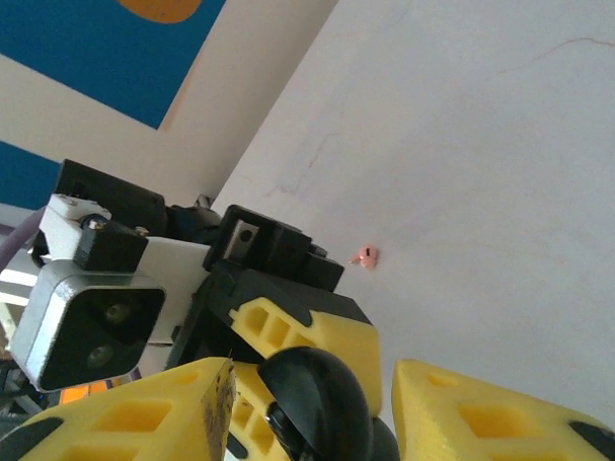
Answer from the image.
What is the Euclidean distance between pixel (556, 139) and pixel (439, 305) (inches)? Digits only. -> 5.8
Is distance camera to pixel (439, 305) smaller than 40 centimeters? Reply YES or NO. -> YES.
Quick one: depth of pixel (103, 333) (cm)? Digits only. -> 14.4
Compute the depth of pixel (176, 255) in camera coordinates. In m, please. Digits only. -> 0.181
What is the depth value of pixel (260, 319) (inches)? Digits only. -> 6.3
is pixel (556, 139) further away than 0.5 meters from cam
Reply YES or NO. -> NO.
